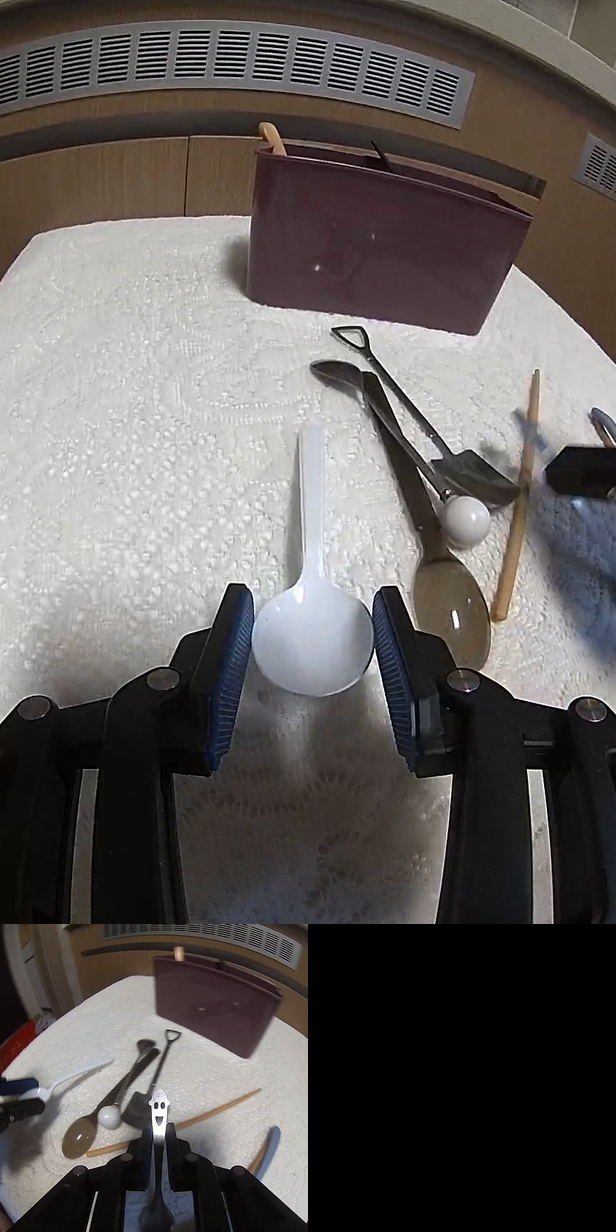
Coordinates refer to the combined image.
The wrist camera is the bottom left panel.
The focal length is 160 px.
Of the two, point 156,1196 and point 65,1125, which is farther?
point 65,1125

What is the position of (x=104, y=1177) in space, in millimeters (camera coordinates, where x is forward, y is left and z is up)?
(60, 24, -46)

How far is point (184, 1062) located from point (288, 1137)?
164mm

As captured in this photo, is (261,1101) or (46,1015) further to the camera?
(46,1015)

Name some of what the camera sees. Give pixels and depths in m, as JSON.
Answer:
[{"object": "steel spoon", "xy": [158, 1182], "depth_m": 0.103}, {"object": "blue-handled utensil", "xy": [269, 1150], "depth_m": 0.117}]

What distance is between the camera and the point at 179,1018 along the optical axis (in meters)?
0.23

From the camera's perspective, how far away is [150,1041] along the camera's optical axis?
0.21 m

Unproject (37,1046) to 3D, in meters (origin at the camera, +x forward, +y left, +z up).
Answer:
(0.233, 0.223, 0.064)

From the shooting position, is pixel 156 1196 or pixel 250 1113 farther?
pixel 250 1113

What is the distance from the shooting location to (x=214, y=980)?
0.15 metres

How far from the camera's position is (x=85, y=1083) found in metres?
0.18

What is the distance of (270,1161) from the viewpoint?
0.11 meters

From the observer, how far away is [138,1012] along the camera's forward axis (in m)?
0.27

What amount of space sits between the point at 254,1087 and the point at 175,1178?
0.515ft

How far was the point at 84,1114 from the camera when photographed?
5.98 inches

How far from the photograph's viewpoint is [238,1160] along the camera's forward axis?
117 mm

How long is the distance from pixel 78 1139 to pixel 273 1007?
0.816 ft

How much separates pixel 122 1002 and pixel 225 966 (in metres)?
0.21
